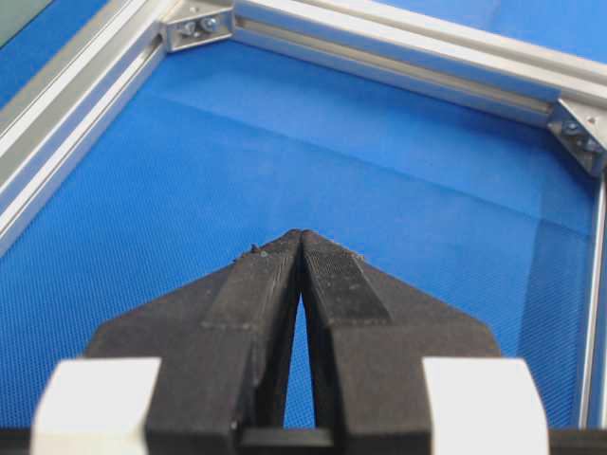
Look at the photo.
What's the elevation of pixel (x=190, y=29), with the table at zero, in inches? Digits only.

0.6

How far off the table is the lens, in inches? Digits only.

8.3

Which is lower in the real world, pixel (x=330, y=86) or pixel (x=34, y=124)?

pixel (x=330, y=86)

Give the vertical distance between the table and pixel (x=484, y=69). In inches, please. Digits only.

1.2

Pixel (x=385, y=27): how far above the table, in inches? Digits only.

1.1

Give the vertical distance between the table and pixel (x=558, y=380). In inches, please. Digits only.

0.0

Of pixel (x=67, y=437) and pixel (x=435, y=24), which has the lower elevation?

pixel (x=435, y=24)

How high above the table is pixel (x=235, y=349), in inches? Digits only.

6.1

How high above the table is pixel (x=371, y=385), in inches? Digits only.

6.2

